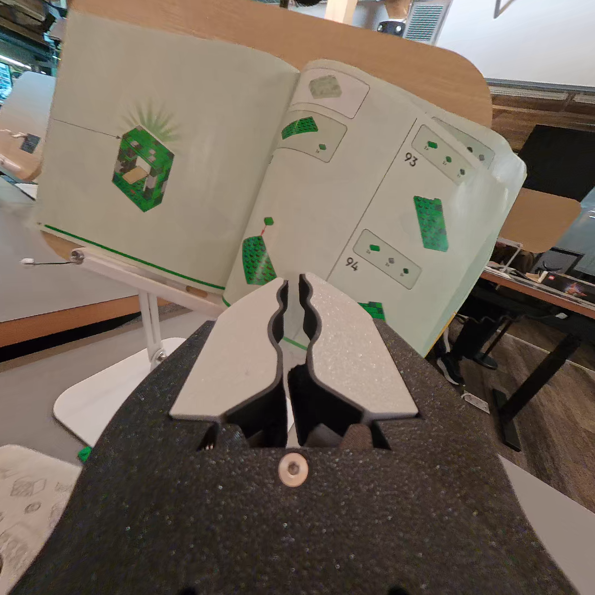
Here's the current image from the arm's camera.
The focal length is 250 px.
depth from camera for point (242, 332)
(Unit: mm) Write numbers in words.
Eighty-nine millimetres
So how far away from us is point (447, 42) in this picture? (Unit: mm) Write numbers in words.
Two thousand seven hundred two millimetres
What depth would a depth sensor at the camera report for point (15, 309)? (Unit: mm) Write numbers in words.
Two hundred ninety-one millimetres
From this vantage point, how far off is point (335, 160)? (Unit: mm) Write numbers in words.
One hundred fifty-nine millimetres
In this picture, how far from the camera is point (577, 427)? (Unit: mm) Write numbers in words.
One thousand seven hundred fifty-one millimetres
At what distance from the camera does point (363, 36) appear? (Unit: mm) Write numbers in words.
One hundred seventy-four millimetres
